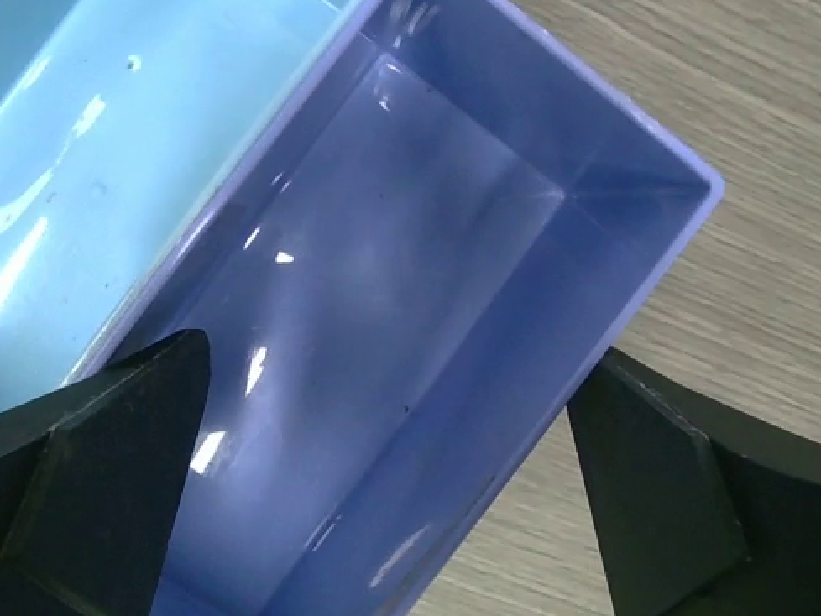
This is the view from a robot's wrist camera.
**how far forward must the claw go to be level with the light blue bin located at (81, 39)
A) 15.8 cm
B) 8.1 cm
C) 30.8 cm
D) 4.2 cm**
B

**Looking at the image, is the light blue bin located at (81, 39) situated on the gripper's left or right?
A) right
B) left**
B

